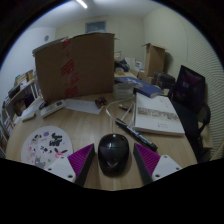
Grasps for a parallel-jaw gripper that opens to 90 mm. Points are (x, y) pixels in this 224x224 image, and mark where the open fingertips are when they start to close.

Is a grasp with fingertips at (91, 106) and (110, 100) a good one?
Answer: Yes

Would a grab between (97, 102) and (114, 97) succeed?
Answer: No

